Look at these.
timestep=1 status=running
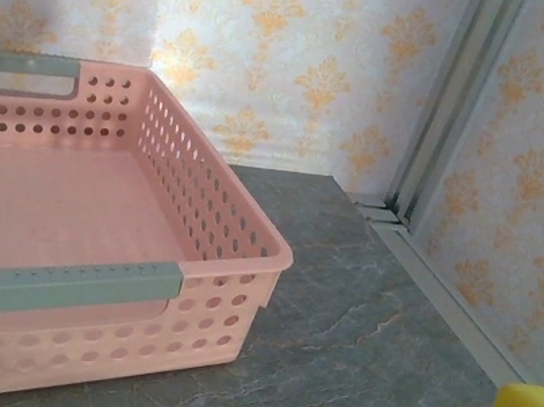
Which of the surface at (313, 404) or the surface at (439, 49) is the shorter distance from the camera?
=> the surface at (313, 404)
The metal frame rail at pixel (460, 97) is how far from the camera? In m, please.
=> about 0.550 m
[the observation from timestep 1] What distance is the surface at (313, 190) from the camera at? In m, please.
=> about 0.547 m
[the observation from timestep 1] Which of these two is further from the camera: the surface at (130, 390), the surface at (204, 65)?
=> the surface at (204, 65)
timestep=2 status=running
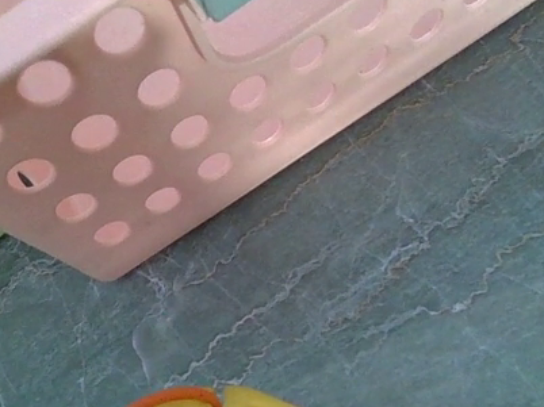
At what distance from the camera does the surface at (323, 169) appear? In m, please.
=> about 0.143 m
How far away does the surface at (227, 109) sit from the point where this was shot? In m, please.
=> about 0.109 m
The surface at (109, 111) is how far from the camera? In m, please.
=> about 0.093 m
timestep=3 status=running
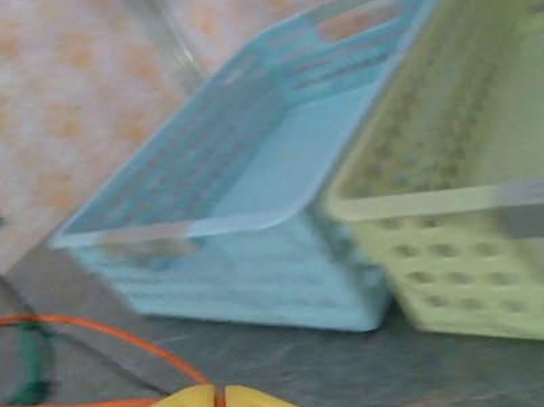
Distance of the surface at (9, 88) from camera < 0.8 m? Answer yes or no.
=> yes
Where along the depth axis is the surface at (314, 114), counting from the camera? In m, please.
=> about 0.488 m
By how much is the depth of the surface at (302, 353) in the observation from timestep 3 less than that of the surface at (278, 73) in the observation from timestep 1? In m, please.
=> 0.252 m
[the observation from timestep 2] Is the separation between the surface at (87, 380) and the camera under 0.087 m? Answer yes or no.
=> no
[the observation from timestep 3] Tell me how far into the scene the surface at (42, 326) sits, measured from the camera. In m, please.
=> about 0.435 m
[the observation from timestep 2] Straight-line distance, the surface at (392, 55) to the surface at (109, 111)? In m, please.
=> about 0.068 m
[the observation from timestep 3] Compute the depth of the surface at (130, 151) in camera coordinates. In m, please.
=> about 0.732 m
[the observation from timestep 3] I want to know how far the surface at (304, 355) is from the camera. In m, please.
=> about 0.264 m
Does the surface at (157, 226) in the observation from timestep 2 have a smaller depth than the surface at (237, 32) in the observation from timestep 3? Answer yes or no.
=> yes
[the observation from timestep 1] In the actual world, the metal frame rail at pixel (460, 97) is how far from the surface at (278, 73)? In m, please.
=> about 0.186 m
